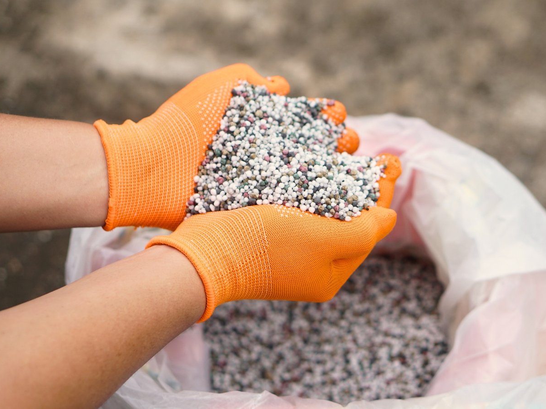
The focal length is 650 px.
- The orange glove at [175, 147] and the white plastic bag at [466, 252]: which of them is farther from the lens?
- the white plastic bag
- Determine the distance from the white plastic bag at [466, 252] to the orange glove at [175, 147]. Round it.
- roughly 24 centimetres
